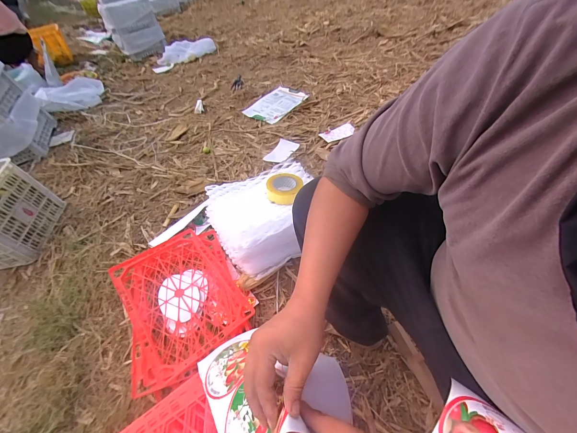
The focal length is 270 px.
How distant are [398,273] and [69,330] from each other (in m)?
0.918

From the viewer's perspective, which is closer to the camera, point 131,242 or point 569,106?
point 569,106

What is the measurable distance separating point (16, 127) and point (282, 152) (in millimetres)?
1248

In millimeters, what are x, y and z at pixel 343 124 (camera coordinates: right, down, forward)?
(300, -505, 1453)

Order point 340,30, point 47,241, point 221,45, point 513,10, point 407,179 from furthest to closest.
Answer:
point 340,30
point 221,45
point 47,241
point 407,179
point 513,10

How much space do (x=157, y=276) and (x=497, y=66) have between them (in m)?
0.943

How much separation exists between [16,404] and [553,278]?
1118mm

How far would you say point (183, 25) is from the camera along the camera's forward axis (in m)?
2.232

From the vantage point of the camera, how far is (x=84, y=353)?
2.453 ft

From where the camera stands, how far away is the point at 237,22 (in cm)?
227.9

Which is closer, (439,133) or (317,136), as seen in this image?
(439,133)

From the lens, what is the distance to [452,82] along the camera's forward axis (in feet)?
0.750

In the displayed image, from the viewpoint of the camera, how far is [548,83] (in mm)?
177

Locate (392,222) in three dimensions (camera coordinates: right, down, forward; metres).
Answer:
(0.175, 0.010, 0.447)

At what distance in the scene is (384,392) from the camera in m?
0.691

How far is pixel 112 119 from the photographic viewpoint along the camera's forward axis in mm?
1576

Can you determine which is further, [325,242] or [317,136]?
[317,136]

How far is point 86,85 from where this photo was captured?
165.5cm

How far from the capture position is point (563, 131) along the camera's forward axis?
17.9cm

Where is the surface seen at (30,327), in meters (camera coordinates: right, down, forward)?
(-0.777, 0.335, 0.799)

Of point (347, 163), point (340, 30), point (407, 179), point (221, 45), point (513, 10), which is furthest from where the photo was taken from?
point (340, 30)

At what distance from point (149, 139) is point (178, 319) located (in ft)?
3.615

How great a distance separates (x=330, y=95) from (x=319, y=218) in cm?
149.5
